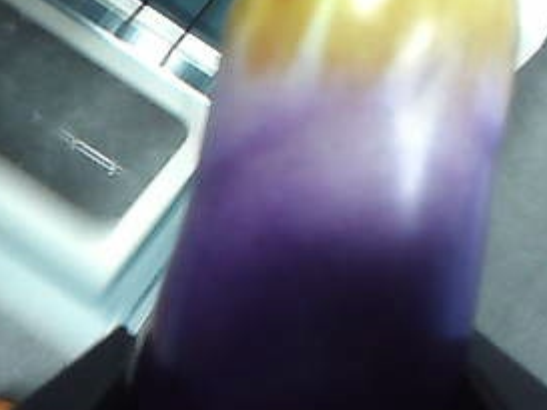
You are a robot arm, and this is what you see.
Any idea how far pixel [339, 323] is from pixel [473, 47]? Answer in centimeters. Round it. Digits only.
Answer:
3
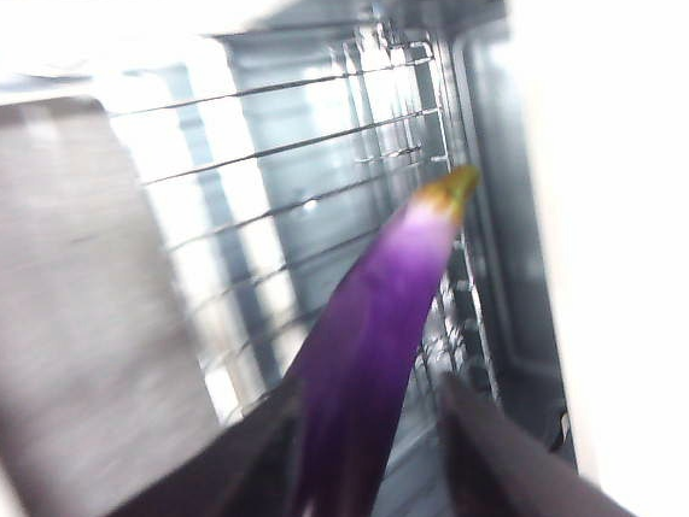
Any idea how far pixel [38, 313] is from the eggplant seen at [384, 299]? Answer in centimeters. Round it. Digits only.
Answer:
16
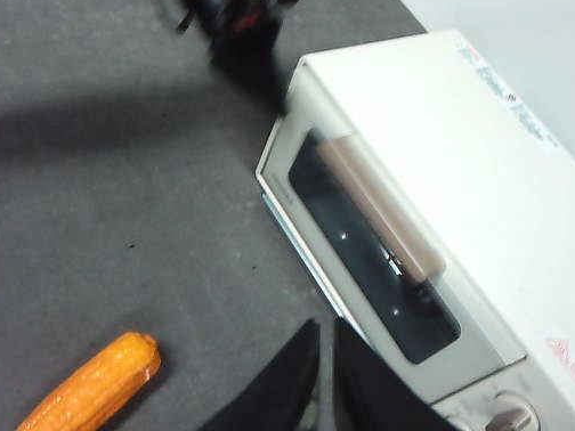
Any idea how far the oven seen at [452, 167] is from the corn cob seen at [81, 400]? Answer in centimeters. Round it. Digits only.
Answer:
33
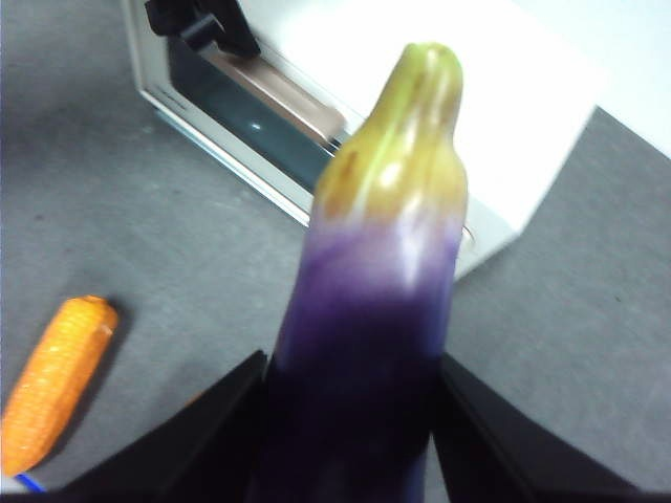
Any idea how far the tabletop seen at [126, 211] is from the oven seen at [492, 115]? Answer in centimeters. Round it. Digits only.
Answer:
34
